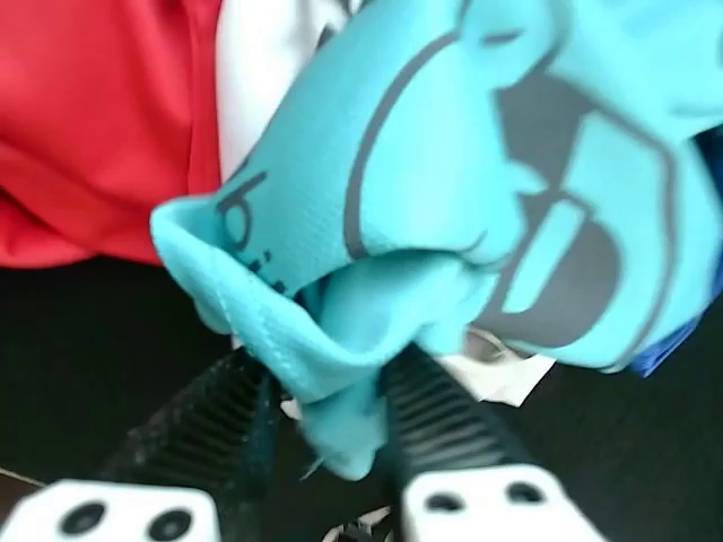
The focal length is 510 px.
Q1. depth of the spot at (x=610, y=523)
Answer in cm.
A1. 25.4 cm

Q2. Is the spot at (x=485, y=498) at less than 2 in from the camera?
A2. no

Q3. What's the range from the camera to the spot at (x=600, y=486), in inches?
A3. 9.8 in

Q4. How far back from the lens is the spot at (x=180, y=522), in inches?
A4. 2.8 in

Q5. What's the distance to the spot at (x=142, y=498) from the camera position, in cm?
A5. 7.3 cm

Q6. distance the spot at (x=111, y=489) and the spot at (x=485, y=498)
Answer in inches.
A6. 2.1 in

